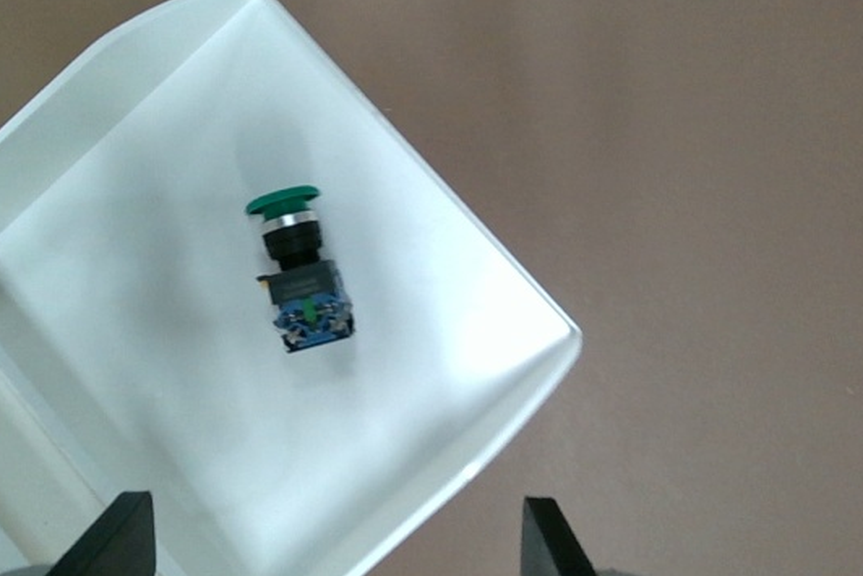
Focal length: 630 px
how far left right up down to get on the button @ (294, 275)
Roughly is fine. Shift 32 millimeters to the left and 47 millimeters up.
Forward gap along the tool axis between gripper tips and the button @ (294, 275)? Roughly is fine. Approximately 151 millimeters.
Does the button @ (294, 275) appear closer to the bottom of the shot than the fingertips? No.
